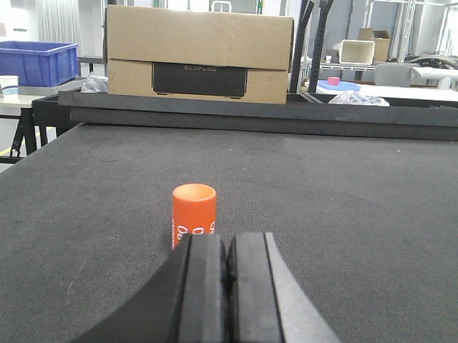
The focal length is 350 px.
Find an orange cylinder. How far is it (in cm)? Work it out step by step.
Position in the image: (194, 214)
Opposite edges: (172, 215), (216, 215)
Span in pixels = 216 - 172 = 44 px
Physical span ≈ 4.7 cm
Depth = focal length * physical span / span in pixels = 350 * 4.7 / 44 = 37.4 cm
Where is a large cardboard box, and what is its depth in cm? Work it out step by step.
Position in the image: (199, 54)
Opposite edges: (105, 49), (291, 60)
Span in pixels = sqrt((291 - 105)^2 + (60 - 49)^2) = 186 px
Physical span ≈ 45.3 cm
Depth = focal length * physical span / span in pixels = 350 * 45.3 / 186 = 85.2 cm
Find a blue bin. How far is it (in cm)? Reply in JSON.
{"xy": [39, 60], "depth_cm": 131.6}
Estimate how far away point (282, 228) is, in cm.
45.4
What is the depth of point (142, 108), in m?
0.862
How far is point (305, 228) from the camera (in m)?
0.455
